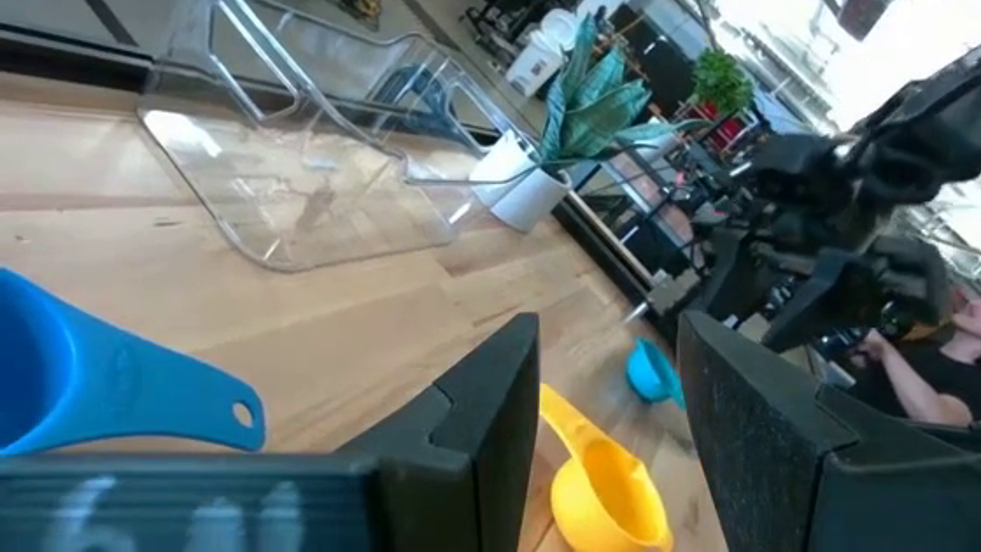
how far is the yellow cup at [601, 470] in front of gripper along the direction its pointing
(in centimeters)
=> 19.3 centimeters
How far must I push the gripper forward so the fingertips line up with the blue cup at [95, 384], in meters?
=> 0.045 meters
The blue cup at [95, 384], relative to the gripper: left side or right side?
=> left
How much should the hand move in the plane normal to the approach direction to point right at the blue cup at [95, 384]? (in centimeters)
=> left: 14.9 centimeters, down: 4.1 centimeters
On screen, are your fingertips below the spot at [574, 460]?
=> no
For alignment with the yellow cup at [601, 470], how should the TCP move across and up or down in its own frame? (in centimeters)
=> right: 1.3 centimeters, down: 20.5 centimeters
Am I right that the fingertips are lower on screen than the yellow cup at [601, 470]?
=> no
